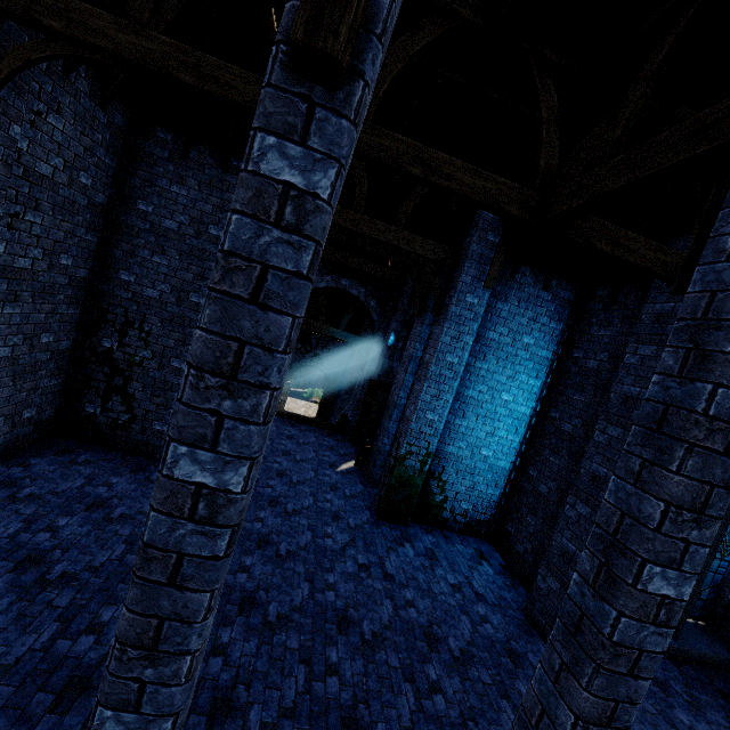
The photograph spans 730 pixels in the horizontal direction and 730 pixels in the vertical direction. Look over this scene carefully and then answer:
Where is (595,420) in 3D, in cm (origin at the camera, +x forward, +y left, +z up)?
(771, -488, -117)

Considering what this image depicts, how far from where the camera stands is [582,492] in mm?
6883

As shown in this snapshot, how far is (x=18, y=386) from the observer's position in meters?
6.75

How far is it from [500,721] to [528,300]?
8019 millimetres

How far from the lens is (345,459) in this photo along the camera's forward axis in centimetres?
1252

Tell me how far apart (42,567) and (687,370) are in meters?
7.55

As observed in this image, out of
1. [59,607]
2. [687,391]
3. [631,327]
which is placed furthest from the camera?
[631,327]

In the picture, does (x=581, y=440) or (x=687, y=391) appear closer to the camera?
(x=687, y=391)

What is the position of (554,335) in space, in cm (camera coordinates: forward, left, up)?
(936, -487, 75)

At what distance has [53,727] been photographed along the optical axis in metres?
3.43

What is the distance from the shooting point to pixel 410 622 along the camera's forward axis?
6152mm

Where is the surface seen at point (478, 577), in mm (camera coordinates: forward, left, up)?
(8125, -2526, -4735)

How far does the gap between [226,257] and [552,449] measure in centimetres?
893

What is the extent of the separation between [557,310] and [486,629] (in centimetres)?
722

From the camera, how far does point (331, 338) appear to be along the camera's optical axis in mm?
26906

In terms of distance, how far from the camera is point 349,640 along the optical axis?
5414 millimetres

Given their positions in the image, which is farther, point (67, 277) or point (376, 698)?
point (67, 277)

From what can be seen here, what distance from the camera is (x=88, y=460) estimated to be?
304 inches

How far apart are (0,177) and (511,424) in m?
10.9

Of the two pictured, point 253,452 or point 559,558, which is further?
point 559,558

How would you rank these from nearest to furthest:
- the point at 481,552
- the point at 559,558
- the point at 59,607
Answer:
the point at 59,607 < the point at 559,558 < the point at 481,552

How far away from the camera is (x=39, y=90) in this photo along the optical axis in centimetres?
538

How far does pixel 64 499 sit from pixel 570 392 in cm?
1052
